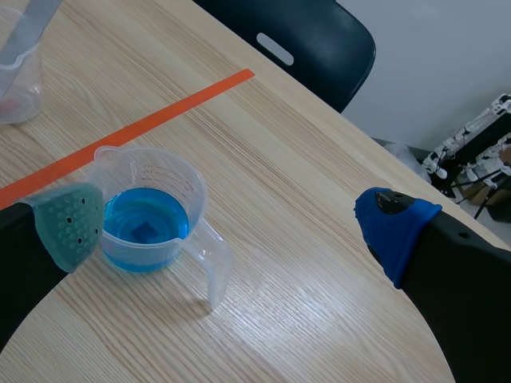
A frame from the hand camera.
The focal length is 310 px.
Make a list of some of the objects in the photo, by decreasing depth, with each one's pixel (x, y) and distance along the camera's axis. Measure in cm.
1. clear plastic bag: [401, 152], 184.2 cm
2. dark blue chair: [333, 53], 64.3 cm
3. clear plastic beaker: [22, 100], 31.1 cm
4. orange tape strip: [33, 182], 30.6 cm
5. metal spatula: [29, 26], 28.8 cm
6. clear plastic measuring cup: [115, 171], 26.9 cm

